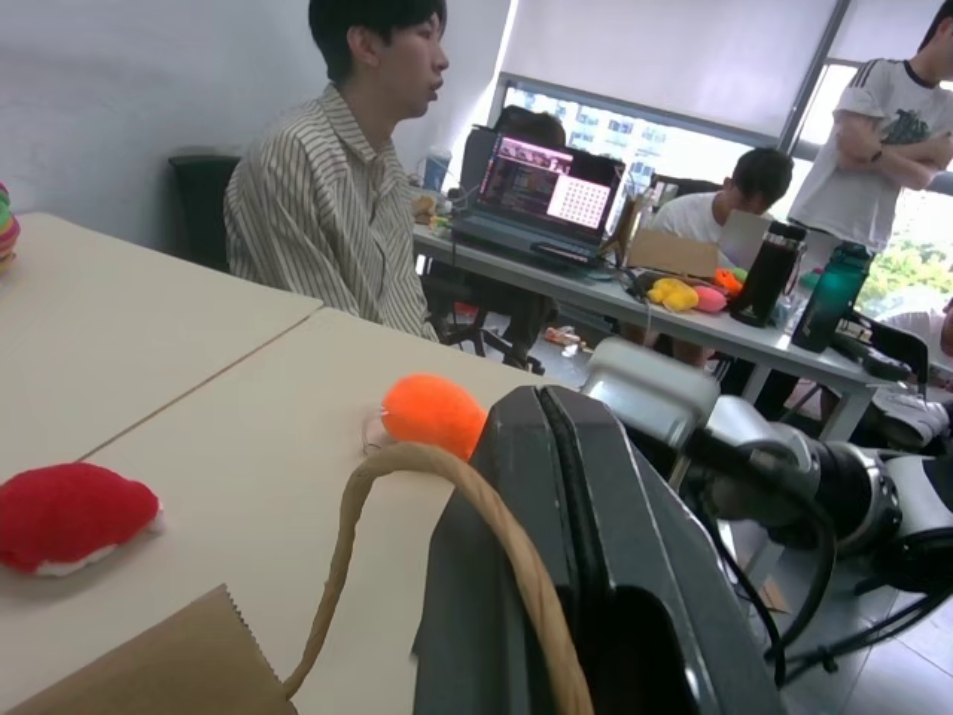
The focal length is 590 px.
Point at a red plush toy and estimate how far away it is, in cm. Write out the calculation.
Pixel: (67, 514)
Endpoints: (81, 464), (81, 568)
Apparent size = 568 - 464 = 104 px
Real size ≈ 5.4 cm
Depth = focal length · real size / apparent size = 590 · 5.4 / 104 = 30.6 cm
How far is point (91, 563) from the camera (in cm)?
31.3
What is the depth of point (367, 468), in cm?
8.9
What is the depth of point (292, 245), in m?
0.910
